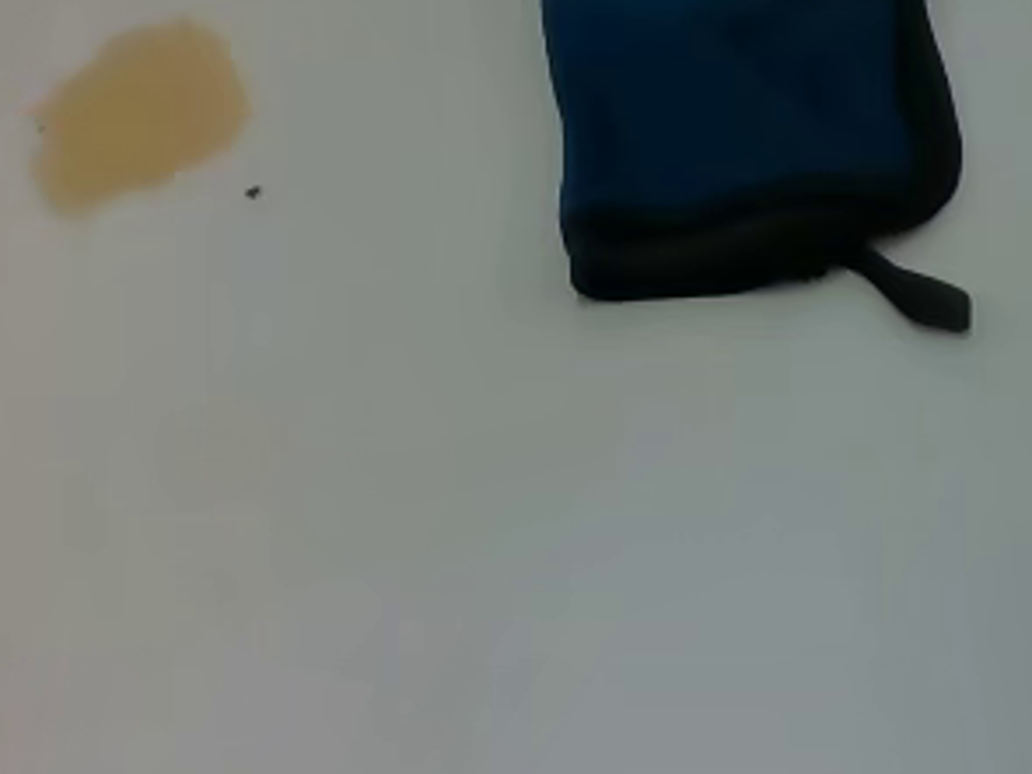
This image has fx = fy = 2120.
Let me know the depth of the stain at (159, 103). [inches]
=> 23.9 in
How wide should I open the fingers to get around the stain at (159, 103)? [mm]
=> 58 mm
